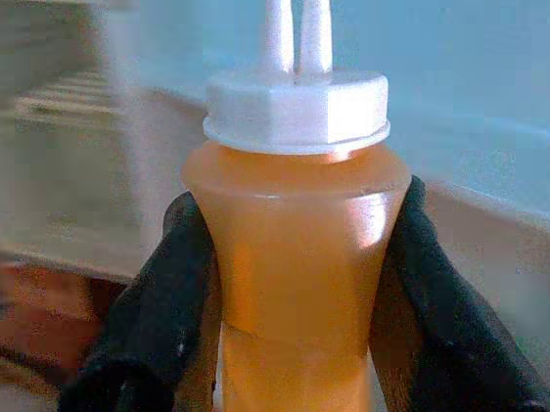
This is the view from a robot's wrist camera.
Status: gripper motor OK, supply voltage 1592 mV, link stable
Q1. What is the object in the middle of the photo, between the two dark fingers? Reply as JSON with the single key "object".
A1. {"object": "squeeze bottle"}

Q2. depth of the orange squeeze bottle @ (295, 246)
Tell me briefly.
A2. Roughly 2.6 in.

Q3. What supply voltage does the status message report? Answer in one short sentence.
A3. The reported supply voltage is 1592 mV.

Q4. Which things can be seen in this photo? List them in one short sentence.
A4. An orange squeeze bottle with a white cap and two nozzles, two black gripper fingers, and a blurry background with pale surfaces are in view.

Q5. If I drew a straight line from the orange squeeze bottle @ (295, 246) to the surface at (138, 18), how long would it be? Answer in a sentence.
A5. My estimate is 10.7 in.

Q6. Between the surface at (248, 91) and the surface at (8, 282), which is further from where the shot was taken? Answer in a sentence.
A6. That would be the surface at (8, 282).

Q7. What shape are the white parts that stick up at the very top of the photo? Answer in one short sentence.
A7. They are narrow, upright tubes.

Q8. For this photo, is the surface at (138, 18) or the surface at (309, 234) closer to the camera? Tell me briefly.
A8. Going with the surface at (309, 234).

